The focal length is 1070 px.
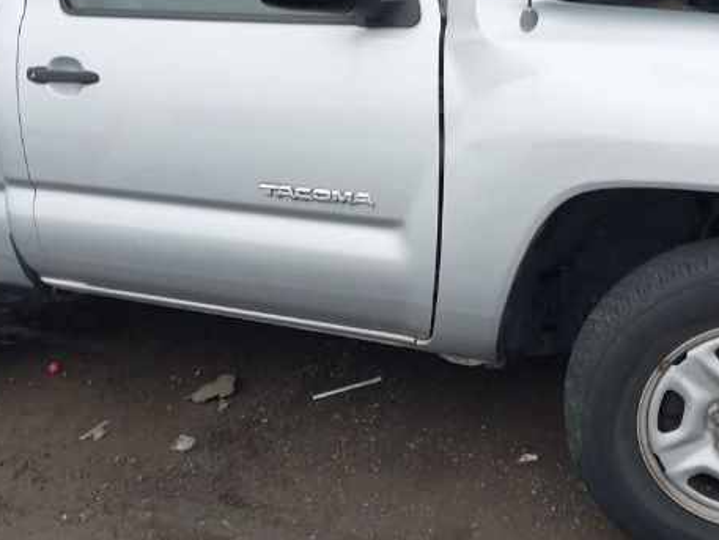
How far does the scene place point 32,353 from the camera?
14.1ft

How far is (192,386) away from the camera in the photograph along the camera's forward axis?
3.86 metres

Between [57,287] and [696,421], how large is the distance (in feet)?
6.69

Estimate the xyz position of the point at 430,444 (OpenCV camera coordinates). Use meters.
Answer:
(0.22, 0.54, 3.34)

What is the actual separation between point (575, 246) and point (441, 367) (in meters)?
1.04

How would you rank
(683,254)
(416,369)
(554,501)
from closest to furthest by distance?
(683,254)
(554,501)
(416,369)

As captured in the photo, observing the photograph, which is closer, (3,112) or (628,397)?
(628,397)

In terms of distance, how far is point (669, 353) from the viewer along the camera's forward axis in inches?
98.0

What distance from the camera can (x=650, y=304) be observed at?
2471 millimetres

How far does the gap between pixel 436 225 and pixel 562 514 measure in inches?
35.7

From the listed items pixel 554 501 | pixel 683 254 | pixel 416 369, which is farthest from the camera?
pixel 416 369

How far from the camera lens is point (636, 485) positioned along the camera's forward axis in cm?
259

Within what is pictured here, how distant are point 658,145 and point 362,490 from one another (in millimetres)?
1392

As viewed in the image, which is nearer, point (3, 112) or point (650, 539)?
point (650, 539)

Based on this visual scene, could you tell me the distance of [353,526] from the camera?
3.03 m

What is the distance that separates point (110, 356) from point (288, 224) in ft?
5.10

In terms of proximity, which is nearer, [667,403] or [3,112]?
[667,403]

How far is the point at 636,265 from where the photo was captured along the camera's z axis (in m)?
2.85

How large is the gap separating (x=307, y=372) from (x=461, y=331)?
114 centimetres

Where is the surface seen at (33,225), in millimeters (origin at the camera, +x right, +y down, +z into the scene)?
(-1015, -137, 3294)

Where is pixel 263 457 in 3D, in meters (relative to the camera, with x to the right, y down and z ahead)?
(-0.30, 0.59, 3.40)

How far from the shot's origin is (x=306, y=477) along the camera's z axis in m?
3.27

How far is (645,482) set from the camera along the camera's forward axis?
2.59 meters
